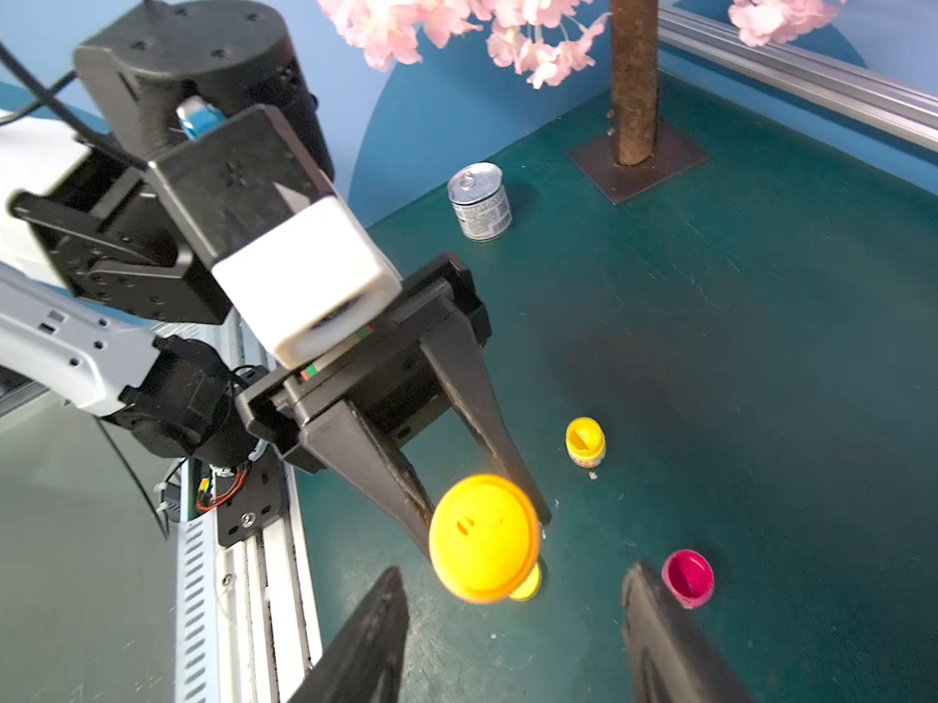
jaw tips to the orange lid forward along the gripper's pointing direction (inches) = 1.1
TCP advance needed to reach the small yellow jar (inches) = 9.2
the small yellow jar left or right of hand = right
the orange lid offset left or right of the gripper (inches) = left 0.3
